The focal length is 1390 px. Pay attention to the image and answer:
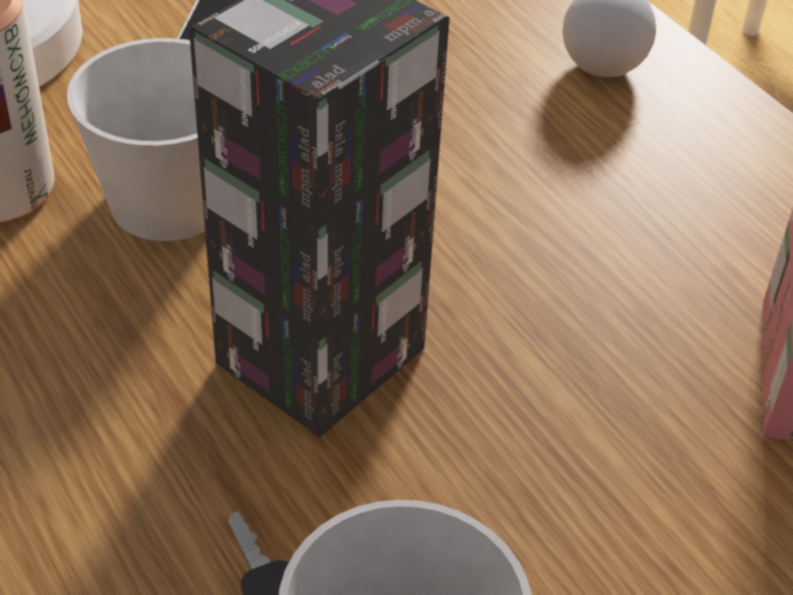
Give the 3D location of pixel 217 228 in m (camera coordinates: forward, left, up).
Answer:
(0.609, 0.078, 0.030)

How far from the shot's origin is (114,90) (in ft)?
2.433

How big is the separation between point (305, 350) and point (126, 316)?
12.9cm

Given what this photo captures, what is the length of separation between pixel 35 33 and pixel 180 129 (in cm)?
11.7

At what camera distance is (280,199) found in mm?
564

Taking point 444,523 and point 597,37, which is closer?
point 444,523

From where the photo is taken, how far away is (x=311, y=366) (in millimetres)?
618

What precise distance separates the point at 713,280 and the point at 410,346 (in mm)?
173

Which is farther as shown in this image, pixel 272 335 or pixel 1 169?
pixel 1 169

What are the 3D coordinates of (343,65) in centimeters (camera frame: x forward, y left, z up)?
(52.8, 2.0, 8.8)

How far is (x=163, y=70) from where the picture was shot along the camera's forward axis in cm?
74.8

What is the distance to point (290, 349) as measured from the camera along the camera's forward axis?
623 mm

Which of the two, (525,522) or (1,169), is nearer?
(525,522)

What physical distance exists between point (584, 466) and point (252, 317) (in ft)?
0.548

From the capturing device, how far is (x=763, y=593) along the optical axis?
1.963 ft

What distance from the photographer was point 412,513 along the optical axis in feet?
1.721

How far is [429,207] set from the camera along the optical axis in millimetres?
621
